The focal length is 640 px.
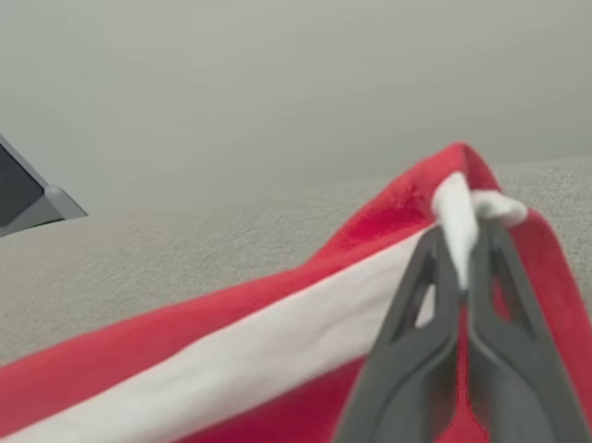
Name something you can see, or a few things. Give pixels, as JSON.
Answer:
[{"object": "garment", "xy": [148, 433]}]

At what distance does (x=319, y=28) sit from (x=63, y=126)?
501 millimetres

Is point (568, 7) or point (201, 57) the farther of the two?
point (201, 57)

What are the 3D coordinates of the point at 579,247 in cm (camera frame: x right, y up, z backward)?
(10.7, -1.0, -22.7)

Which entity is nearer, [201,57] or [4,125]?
[201,57]

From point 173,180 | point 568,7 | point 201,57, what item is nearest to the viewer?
point 568,7

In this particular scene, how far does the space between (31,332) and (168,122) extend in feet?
1.506

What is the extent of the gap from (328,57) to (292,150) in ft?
0.506

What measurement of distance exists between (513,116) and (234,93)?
33.2cm

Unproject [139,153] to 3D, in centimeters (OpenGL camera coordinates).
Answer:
(-20.4, 9.5, -93.6)

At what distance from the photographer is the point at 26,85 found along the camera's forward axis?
0.968 metres

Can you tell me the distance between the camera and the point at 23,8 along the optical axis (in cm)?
85.3

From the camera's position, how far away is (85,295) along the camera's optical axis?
0.438 meters

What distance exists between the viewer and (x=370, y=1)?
57.1 cm

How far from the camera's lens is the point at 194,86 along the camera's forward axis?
30.77 inches

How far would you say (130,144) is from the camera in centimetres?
93.5

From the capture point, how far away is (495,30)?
0.517 metres

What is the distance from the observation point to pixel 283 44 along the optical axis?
0.664 m
